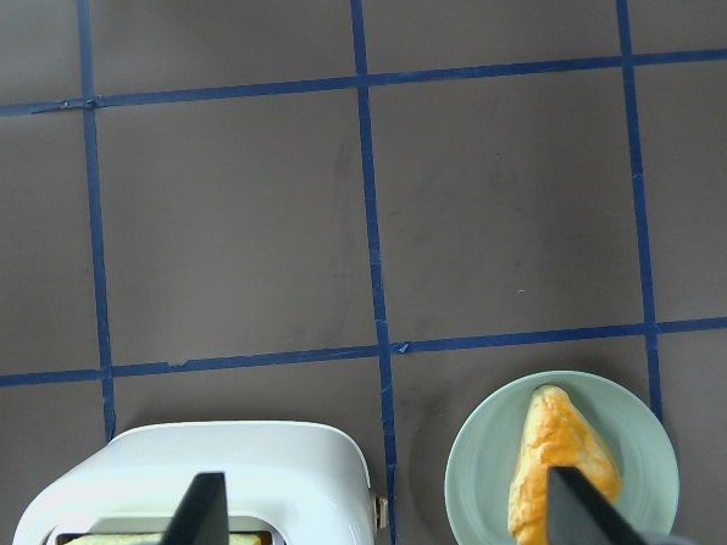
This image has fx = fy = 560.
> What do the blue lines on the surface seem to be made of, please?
Strips of blue tape
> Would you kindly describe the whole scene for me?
A grey surface is marked with a grid of blue lines. At the lower left is a white, rounded appliance that looks like a toaster, and at the lower right is a pale green plate with a golden-yellow, pastry-like item on it. Two dark, blurry gripper fingers show at the bottom edge, and the rest of the surface is mostly empty.
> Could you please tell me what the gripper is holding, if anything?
The gripper's fingers are spread apart and it does not appear to be holding anything.
> Required end-effector translation to the green plate @ [473, 500], in centimetres? A rough figure will do. Leave out the unit. Use signs: + is right and down and forward.
10, 17, 32
